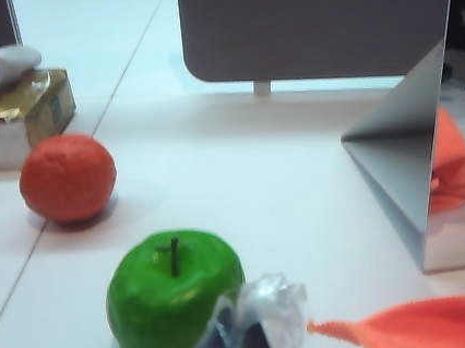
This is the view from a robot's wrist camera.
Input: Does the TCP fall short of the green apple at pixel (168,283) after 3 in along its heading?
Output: Yes.
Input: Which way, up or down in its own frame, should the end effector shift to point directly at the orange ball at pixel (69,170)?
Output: Down.
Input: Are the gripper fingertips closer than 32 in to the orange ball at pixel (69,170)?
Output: Yes.
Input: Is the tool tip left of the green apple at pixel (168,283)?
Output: No.
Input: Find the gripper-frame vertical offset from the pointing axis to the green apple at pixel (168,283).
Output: 5.0 in down.
